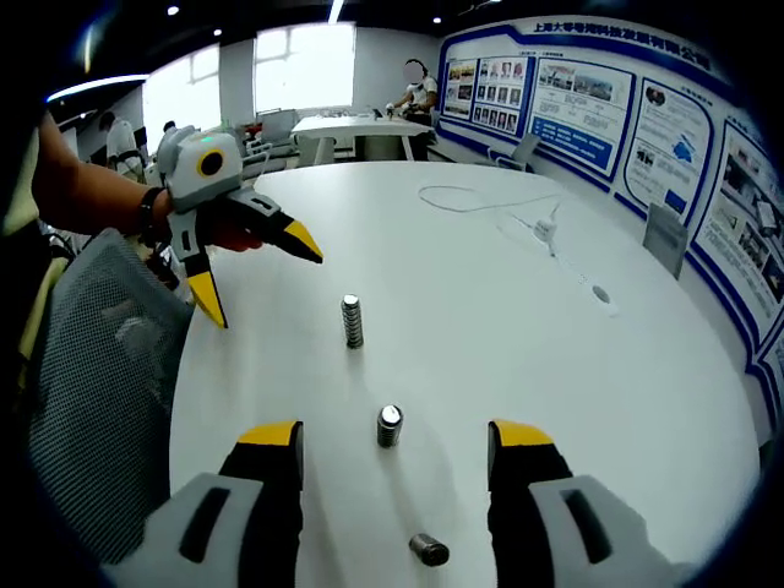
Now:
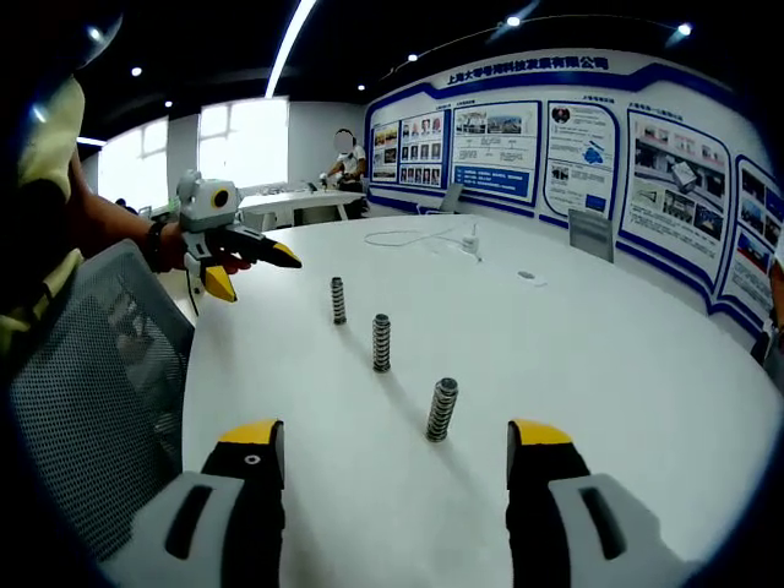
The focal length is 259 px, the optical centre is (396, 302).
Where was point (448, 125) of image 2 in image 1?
[531, 73]
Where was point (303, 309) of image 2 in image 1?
[315, 308]
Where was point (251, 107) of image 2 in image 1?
[313, 31]
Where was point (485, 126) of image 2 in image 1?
[572, 84]
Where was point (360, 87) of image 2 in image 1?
[436, 20]
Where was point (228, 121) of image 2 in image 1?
[287, 45]
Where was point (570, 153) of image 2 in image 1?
[659, 139]
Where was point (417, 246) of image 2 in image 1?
[481, 216]
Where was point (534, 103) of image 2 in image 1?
[628, 75]
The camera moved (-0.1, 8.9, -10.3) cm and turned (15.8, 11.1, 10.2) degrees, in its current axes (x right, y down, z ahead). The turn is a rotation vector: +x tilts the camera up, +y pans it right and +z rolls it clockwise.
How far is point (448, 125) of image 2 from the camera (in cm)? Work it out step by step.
In image 1: (531, 73)
Lens distortion: too large to triangulate
Depth by eye ≈ 249.8 cm
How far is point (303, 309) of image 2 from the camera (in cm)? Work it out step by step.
In image 1: (315, 308)
Lens distortion: small
Without the rotation = (315, 308) rotated by (-15.8, -11.1, -10.2) degrees = (259, 407)
Parallax in y = 407 - 309 = 98 px
Pixels from centre = 407 - 302 = 105 px
Depth = (focal length · move down - pixels from centre · move ahead) / parallax = (259 · 8.9 - 105 · (-10.3)) / 98 = (2305.1 - (-1081.5)) / 98 = 3386.6 / 98 = 34.6 cm
